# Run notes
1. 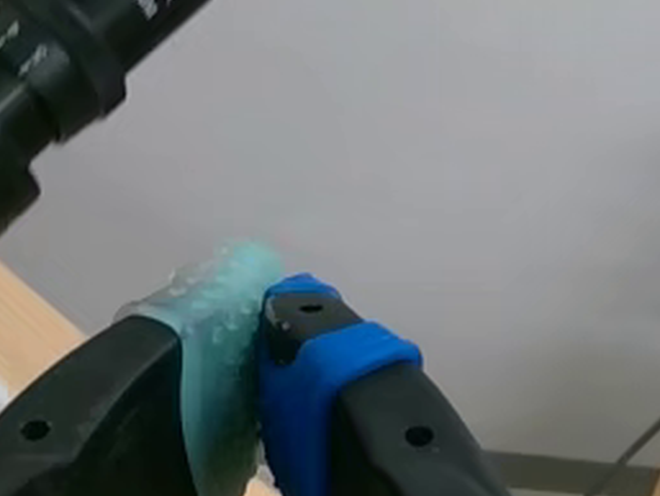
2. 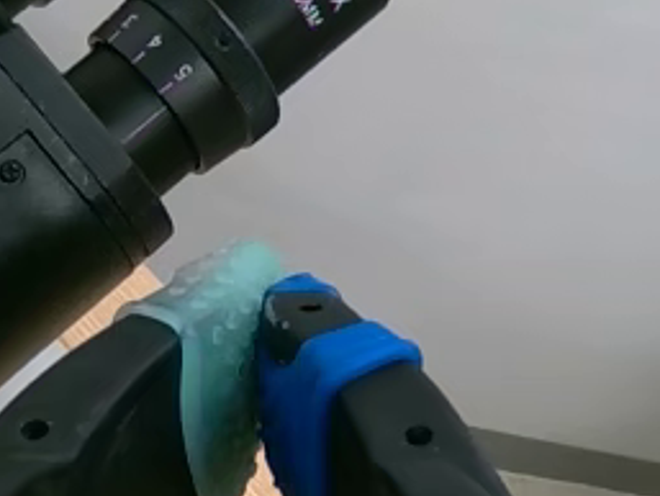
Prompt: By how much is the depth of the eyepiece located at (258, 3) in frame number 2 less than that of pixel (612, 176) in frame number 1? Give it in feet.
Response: 4 feet.

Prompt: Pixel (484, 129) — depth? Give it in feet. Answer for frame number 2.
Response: Approximately 4 feet.

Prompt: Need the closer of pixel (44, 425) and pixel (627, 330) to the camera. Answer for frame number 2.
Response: Pixel (44, 425).

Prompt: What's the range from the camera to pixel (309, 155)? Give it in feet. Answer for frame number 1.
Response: Approximately 4 feet.

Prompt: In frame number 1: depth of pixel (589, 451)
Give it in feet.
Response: Approximately 5 feet.

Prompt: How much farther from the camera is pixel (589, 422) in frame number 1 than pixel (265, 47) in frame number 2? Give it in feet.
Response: 4 feet.

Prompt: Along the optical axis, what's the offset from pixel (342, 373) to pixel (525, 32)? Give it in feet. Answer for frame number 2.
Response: Approximately 3 feet.

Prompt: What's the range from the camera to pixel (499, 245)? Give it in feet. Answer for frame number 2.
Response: Approximately 4 feet.

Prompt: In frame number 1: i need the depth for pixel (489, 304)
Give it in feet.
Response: Approximately 5 feet.

